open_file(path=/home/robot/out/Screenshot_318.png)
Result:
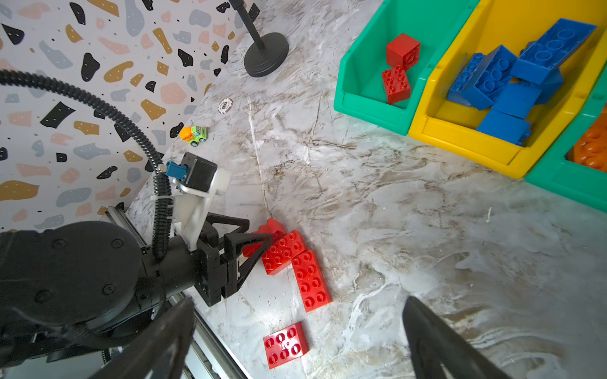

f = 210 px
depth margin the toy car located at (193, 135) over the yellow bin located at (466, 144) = 232 millimetres
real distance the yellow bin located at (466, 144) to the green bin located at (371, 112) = 118 millimetres
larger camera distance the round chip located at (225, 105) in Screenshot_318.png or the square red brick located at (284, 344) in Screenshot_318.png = The round chip
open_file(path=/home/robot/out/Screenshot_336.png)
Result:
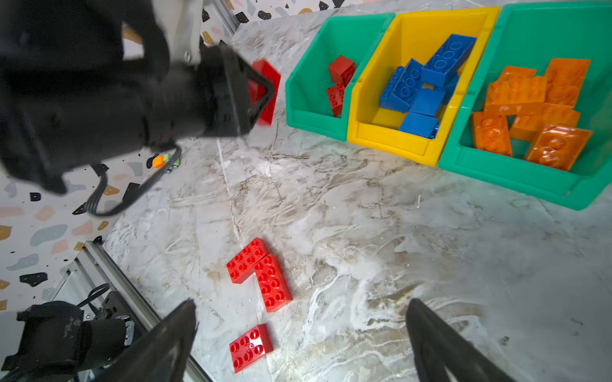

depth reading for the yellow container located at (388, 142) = 279 millimetres
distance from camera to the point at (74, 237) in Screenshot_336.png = 531 millimetres
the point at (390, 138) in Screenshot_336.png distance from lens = 276 millimetres
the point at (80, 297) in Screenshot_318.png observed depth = 124 millimetres
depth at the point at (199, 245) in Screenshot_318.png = 223 millimetres
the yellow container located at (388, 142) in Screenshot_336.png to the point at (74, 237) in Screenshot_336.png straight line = 742 millimetres
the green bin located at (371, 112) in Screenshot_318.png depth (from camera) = 300 millimetres
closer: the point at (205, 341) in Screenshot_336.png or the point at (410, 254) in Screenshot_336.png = The point at (410, 254) in Screenshot_336.png
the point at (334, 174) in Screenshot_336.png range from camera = 338 millimetres
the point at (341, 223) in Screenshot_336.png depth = 303 millimetres
